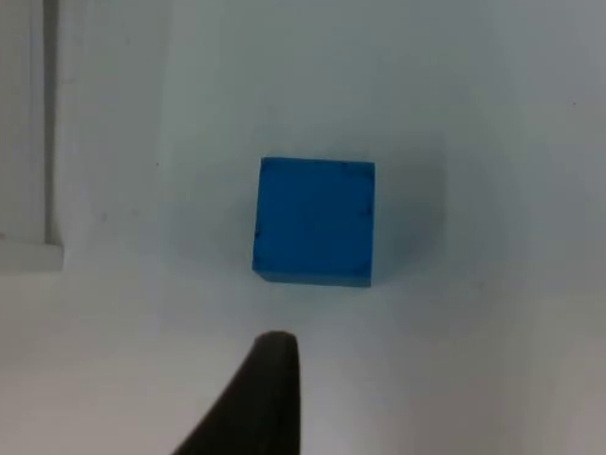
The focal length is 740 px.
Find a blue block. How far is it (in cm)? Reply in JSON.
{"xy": [314, 222], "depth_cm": 31.2}
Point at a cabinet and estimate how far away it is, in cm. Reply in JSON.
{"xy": [16, 114], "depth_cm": 34.2}
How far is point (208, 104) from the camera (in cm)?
38.4
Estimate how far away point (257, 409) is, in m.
0.092
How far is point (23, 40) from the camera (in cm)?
35.8
